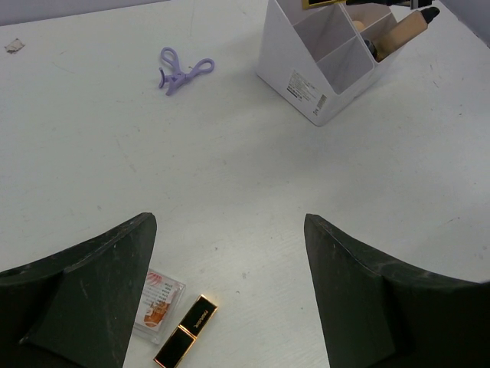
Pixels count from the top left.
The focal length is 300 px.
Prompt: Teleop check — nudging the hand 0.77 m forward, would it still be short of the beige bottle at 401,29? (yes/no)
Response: No

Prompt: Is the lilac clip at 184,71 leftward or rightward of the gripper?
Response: Left

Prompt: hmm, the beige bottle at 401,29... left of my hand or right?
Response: Right

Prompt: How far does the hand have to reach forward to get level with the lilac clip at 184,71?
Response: 14.1 in

